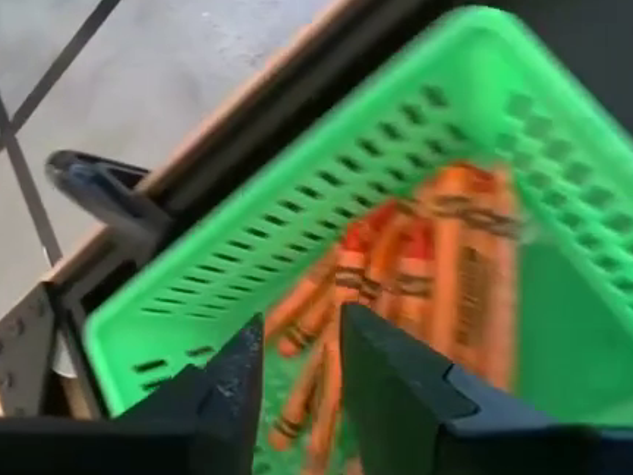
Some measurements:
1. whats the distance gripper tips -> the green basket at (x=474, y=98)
It's 0.075 m.
